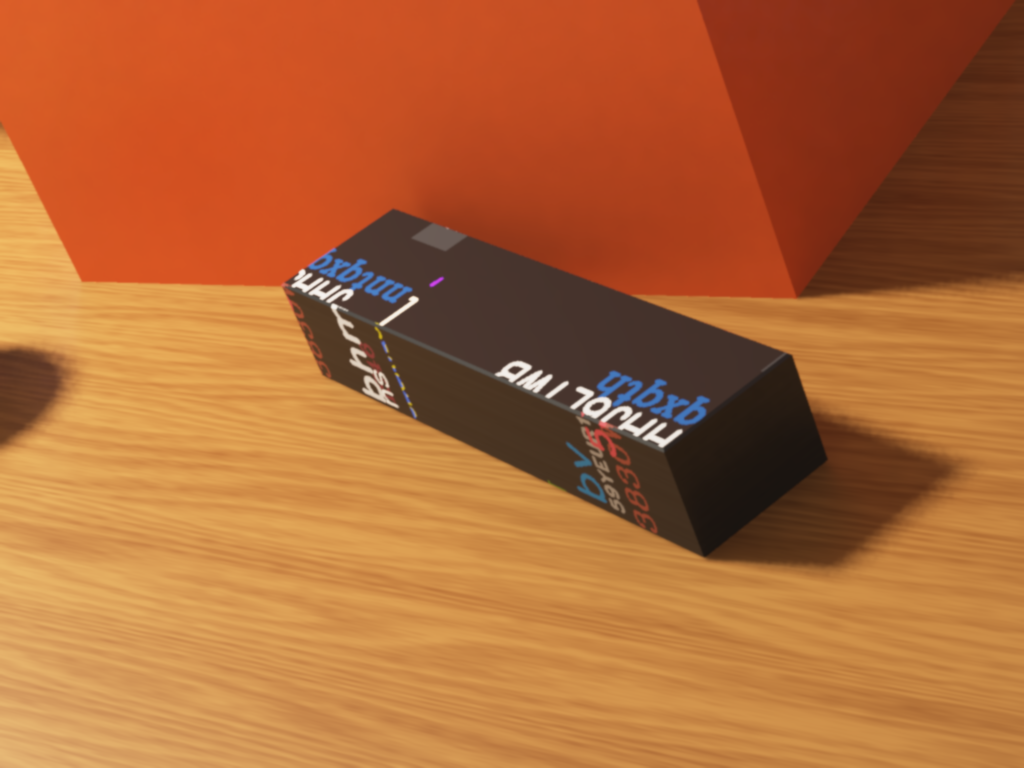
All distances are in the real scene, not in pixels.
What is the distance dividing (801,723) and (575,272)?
235 mm

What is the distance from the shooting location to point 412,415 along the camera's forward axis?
0.784 meters

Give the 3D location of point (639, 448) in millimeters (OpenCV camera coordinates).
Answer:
(33, 17, 670)

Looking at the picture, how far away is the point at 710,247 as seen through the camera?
0.774 m

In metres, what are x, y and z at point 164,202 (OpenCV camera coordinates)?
(-0.120, -0.063, 0.893)

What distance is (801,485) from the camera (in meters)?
0.691

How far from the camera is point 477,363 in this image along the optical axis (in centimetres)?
72.7

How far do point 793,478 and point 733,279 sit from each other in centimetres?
10.5

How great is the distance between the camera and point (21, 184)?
1.041 meters

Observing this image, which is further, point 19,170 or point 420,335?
point 19,170

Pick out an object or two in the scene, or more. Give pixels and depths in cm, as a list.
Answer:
- box [562, 377]: 70.5 cm

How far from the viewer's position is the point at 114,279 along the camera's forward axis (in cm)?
93.5

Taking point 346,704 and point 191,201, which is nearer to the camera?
point 346,704

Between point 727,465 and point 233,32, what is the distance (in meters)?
0.246

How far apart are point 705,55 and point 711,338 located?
8.7 centimetres

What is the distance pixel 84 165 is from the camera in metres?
0.903

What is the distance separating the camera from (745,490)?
0.680 meters

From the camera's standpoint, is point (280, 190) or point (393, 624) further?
point (280, 190)
